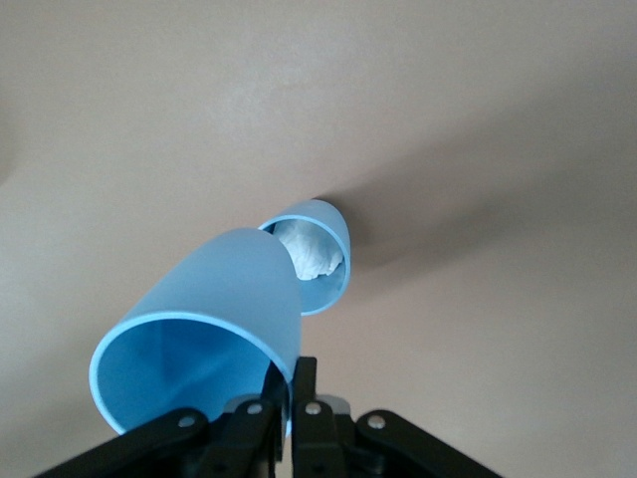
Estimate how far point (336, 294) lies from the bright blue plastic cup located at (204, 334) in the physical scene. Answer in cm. Roughly 12.5 centimetres
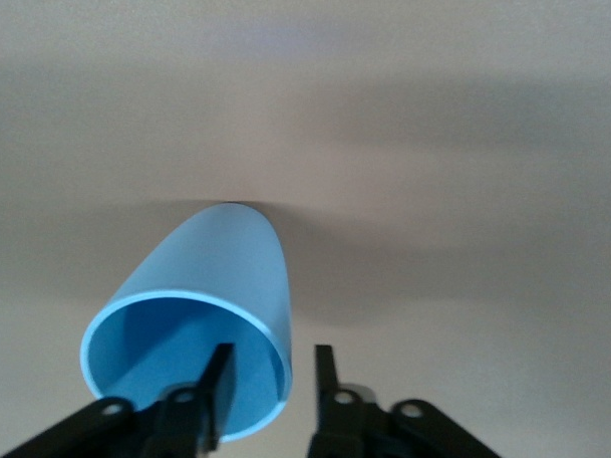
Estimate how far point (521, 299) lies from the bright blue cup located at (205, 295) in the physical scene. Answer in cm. Roughly 21.2 centimetres
